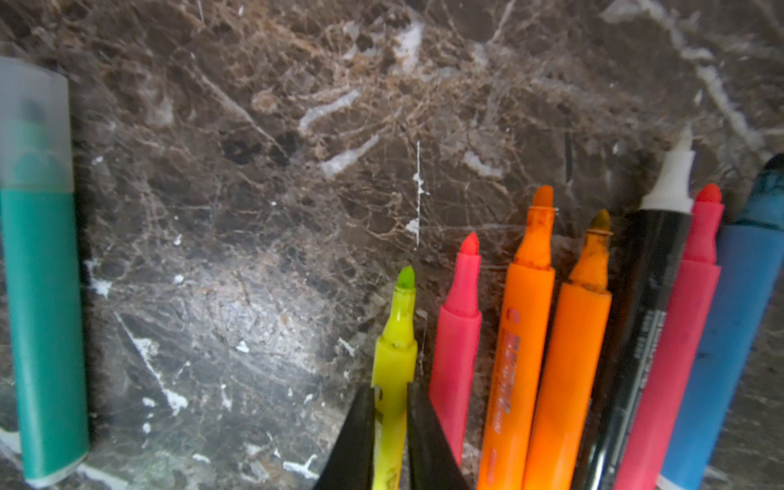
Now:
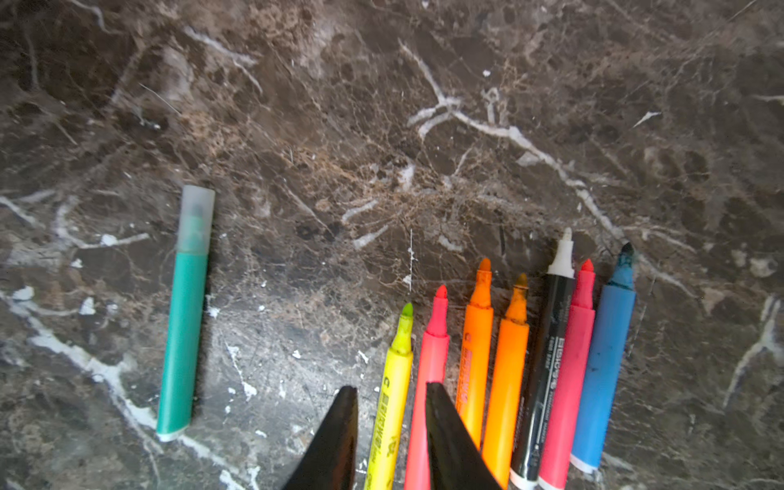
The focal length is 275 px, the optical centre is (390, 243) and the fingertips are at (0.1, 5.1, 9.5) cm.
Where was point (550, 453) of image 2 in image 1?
[629, 476]
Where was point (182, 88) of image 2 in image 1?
out of view
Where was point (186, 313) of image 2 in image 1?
[40, 293]
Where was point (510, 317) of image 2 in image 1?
[580, 282]
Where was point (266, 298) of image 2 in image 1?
[184, 263]
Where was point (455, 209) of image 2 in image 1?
[493, 105]
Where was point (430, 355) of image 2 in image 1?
[450, 344]
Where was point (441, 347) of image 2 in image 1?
[469, 332]
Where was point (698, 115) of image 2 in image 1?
out of view
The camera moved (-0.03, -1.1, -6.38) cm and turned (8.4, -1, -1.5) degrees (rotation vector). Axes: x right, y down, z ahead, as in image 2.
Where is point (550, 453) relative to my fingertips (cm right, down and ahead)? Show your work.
Same point in image 1: (629, 476)
Lens distortion: small
With the camera's turn undone = (629, 476) rotated by (-8.4, 1, 1.5) degrees = (669, 569)
Parallax in x = 669 - 550 = 119 px
Pixels from centre = 669 - 390 = 279 px
Depth = (focal length * move right - pixels from centre * move ahead) / parallax = (275 * (-0.03) - 279 * (-6.38)) / 119 = (-8.25 - (-1780.02)) / 119 = 1771.77 / 119 = 14.9 cm
Right of the camera: about 8.7 cm
Down from the camera: about 10.6 cm
From the fingertips = (right, down, depth) - fingertips = (8.7, 10.6, 14.9) - (0.1, 5.1, 9.5) = (8.6, 5.5, 5.4) cm
Would closing now pinch that exact spot? no
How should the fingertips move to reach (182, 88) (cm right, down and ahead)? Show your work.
Same point in image 1: out of view, so can't triangulate
Depth: about 16.7 cm
Right of the camera: about -12.7 cm
Down from the camera: about -8.8 cm
From the fingertips = (right, down, depth) - fingertips = (-12.7, -8.8, 16.7) - (0.1, 5.1, 9.5) = (-12.8, -13.9, 7.2) cm
Would closing now pinch that exact spot? no
